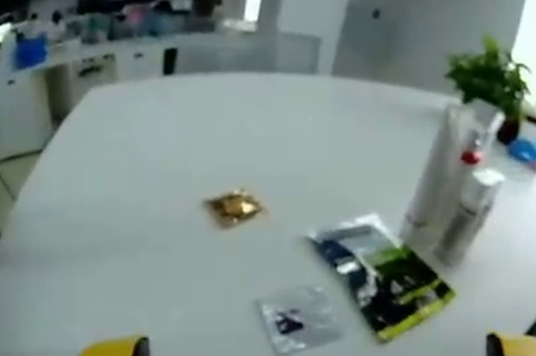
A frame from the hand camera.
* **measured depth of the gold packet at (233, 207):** 36.7 cm.
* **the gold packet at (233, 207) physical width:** 6.1 cm.
